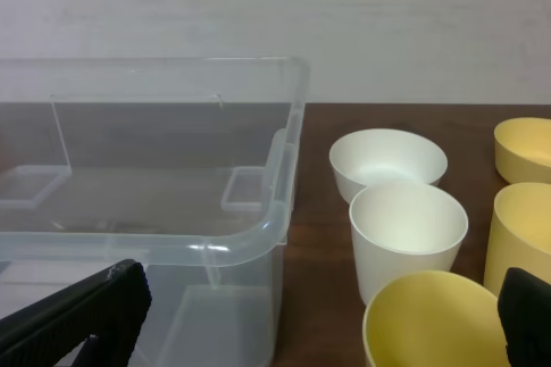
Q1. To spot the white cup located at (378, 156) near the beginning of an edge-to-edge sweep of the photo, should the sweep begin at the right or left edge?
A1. right

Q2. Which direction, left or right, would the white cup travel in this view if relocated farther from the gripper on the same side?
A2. right

